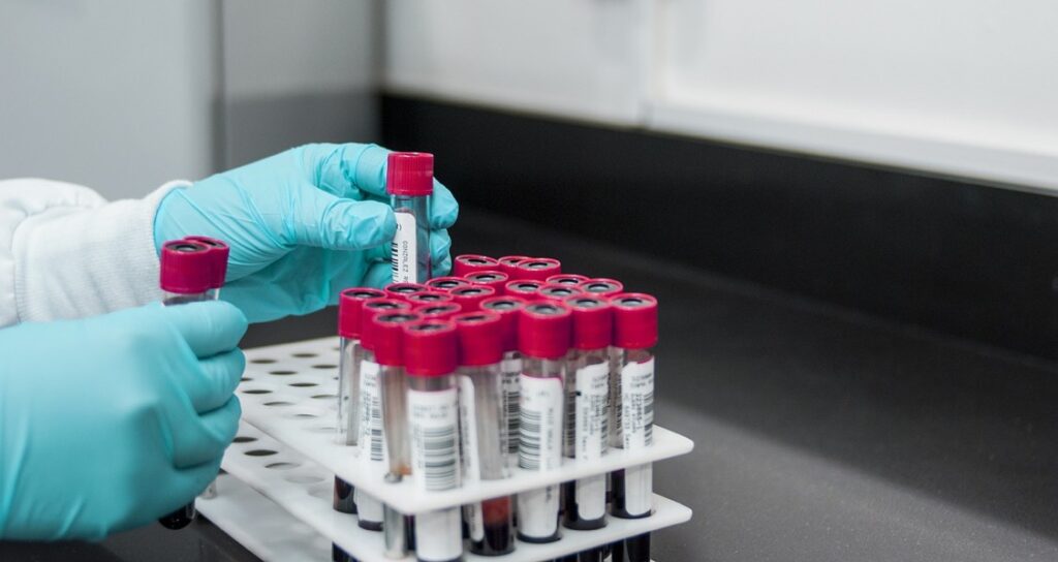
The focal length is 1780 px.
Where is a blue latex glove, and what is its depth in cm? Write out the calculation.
Location: (301, 226)
Edge pixels: (155, 232), (455, 218)
Size in the image = √((455 - 155)² + (232 - 218)²) = 300 px
Physical size ≈ 12.4 cm
Depth = focal length × physical size / size in the image = 1780 × 12.4 / 300 = 73.6 cm
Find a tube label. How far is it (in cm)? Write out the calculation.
Location: (590, 436)
Edge pixels: (590, 520), (591, 365)
Size in the image = √((591 - 590)² + (520 - 365)²) = 155 px
Physical size ≈ 5.1 cm
Depth = focal length × physical size / size in the image = 1780 × 5.1 / 155 = 58.6 cm
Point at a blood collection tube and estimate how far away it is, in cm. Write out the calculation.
Location: (179, 291)
Edge pixels: (179, 528), (189, 241)
Size in the image = √((189 - 179)² + (528 - 241)²) = 287 px
Physical size ≈ 9.9 cm
Depth = focal length × physical size / size in the image = 1780 × 9.9 / 287 = 61.4 cm
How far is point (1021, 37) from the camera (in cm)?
84.3
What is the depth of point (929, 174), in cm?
88.4
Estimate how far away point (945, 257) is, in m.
0.88
